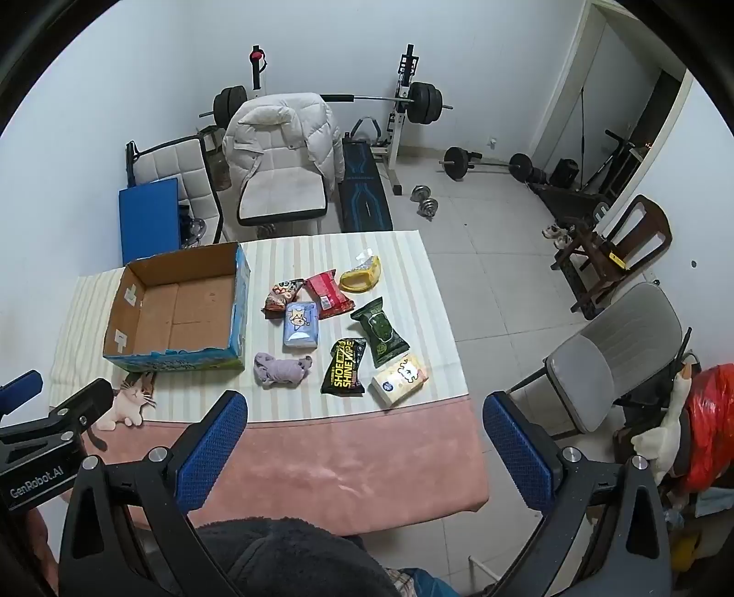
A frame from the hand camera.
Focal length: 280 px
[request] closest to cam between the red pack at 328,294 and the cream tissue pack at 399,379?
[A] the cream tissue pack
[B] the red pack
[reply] A
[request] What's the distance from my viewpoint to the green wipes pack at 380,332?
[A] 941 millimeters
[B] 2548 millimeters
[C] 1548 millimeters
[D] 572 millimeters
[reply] D
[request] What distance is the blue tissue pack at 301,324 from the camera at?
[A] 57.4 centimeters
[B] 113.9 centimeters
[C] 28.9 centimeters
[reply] A
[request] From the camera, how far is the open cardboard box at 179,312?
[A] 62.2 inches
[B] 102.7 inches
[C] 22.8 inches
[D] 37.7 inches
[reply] C
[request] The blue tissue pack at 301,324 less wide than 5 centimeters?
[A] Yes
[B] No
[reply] B
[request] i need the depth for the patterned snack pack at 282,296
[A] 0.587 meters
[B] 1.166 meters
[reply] A
